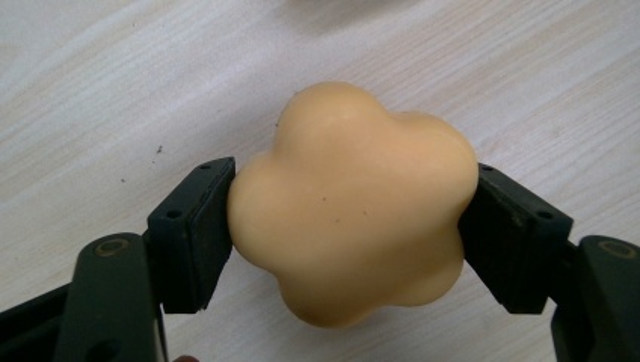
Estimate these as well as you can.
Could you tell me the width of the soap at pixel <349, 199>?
I'd estimate 0.064 m.
